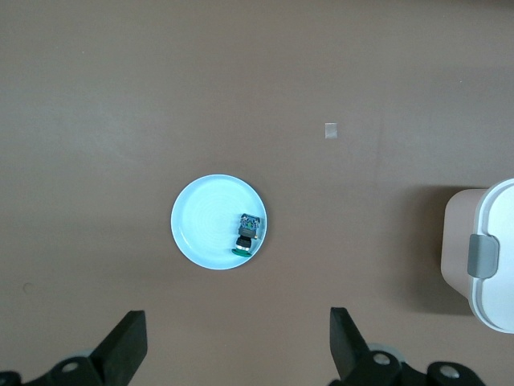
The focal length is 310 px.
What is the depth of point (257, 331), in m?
0.627
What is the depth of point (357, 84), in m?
0.593
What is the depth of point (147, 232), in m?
0.617
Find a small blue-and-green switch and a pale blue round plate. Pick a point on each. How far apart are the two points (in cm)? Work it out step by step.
Small blue-and-green switch: at (247, 233), depth ≈ 58.4 cm
Pale blue round plate: at (197, 233), depth ≈ 61.3 cm
Offset across the image ≈ 10.1 cm
Depth offset = 61.3 - 58.4 = 2.9 cm
Distance = √(offset across the image² + depth offset²) = √(10.1² + 2.9²) = 10.5 cm
